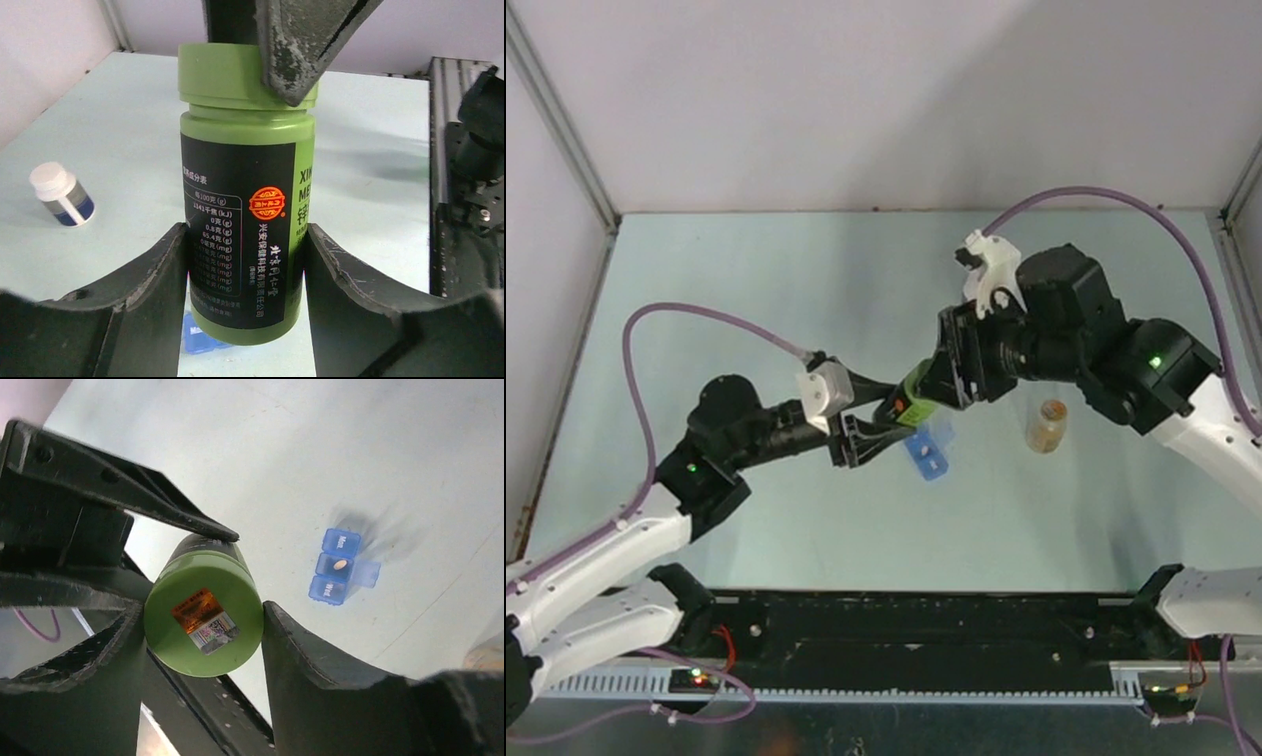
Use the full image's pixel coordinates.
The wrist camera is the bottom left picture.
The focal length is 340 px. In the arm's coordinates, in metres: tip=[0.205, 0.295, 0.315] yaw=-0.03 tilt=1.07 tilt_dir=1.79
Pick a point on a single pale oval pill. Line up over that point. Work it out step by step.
Single pale oval pill: pixel (340, 564)
Where the gripper would land: (206, 608)
Offset right in the picture ≈ 0.039 m
Offset up in the picture ≈ 0.053 m
Picture right, in the arm's axes = (cos(yaw), sin(yaw)) = (cos(-0.03), sin(-0.03)) = (1.000, -0.030)
Picture up, in the arm's axes = (-sin(yaw), cos(yaw)) = (0.030, 1.000)
Move = offset right × picture right + offset up × picture up = 0.039 × (1.000, -0.030) + 0.053 × (0.030, 1.000) = (0.041, 0.052) m
Goal = tip + move = (0.205, 0.295) + (0.041, 0.052) = (0.246, 0.347) m
Distance to move = √(0.041² + 0.052²) = 0.066 m
Lined up already (within 0.02 m)? 0.066 ≥ 0.02, so no
